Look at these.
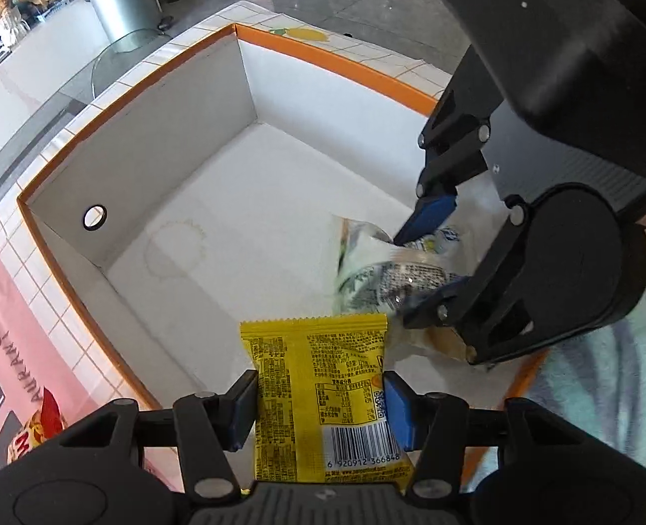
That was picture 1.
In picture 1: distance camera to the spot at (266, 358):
14.2 centimeters
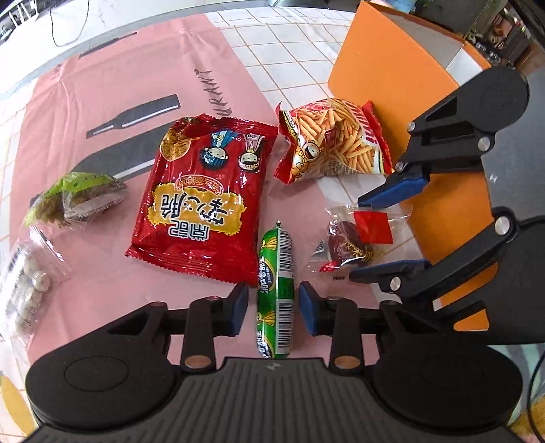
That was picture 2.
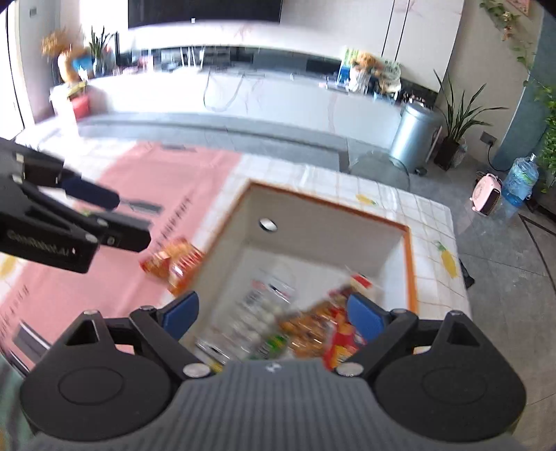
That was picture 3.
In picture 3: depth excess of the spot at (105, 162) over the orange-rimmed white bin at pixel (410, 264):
25.1 centimeters
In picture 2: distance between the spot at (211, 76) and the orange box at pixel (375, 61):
16.7 centimeters
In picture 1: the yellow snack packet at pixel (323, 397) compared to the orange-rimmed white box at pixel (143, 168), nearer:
the yellow snack packet
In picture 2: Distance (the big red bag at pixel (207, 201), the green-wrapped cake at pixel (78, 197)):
8.8 centimeters
